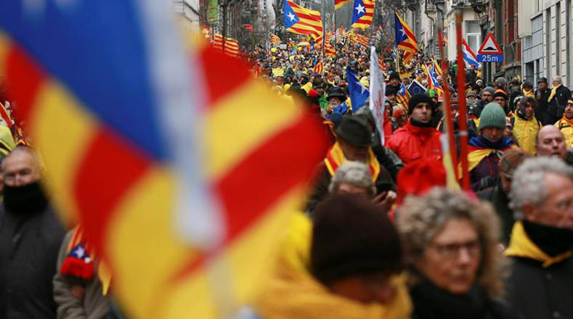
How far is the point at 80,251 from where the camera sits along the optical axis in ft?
17.9

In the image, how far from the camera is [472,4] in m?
57.6

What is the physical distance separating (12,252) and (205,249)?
3.97 m

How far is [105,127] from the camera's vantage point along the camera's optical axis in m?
2.20

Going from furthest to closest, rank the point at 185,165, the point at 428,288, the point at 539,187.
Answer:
1. the point at 539,187
2. the point at 428,288
3. the point at 185,165

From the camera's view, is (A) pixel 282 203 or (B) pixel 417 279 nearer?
(A) pixel 282 203

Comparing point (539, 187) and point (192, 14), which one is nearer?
point (539, 187)

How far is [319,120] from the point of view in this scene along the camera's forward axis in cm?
1080

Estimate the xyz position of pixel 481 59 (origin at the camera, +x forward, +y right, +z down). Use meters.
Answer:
(25.55, 4.42, -2.26)

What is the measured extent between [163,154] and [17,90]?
451 millimetres

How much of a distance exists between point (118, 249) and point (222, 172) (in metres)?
0.25

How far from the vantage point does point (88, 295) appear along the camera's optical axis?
5562 millimetres

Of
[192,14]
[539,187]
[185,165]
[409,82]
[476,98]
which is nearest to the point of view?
[185,165]

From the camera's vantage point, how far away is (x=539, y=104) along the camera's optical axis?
21875 mm

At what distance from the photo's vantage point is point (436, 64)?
24.9 meters

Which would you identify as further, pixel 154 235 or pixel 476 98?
pixel 476 98

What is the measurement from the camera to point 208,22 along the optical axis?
38500mm

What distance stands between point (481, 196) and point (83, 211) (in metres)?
4.76

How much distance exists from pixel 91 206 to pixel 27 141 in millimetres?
8596

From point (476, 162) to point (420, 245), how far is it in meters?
5.23

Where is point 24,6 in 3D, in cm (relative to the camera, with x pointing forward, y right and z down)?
(231, -54, -31)

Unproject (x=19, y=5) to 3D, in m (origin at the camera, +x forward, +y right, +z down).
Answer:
(2.31, -0.55, -0.32)

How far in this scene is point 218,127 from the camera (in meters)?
2.22
